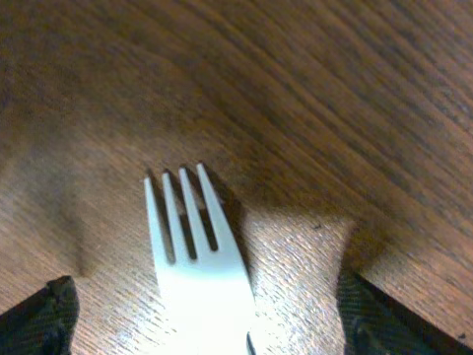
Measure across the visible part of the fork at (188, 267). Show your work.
True span: about 2.4 cm
Edge pixels: (157, 275), (240, 254)
Span in pixels = sqrt((240 - 157)^2 + (275 - 254)^2) = 86 px
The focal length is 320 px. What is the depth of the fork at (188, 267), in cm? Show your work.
Depth = focal length * true span / span in pixels = 320 * 2.4 / 86 = 8.9 cm
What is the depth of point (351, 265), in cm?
9.6
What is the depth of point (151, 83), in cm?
8.8
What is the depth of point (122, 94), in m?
0.089
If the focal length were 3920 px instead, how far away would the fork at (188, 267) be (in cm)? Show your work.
Depth = focal length * true span / span in pixels = 3920 * 2.4 / 86 = 109.4 cm
